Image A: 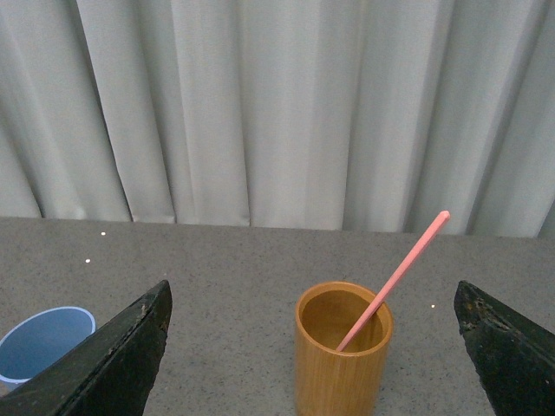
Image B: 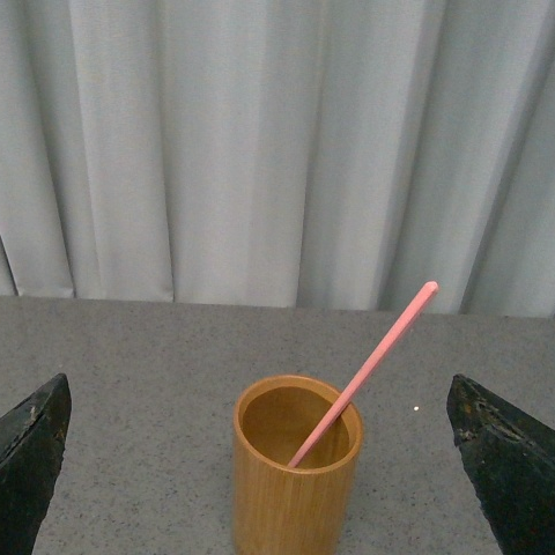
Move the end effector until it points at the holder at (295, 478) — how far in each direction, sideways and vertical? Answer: right 0.039 meters, then down 0.159 meters
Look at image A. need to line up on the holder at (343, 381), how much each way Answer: right 0.044 meters, then down 0.183 meters
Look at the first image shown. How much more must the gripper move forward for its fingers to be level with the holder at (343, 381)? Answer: 0.093 meters
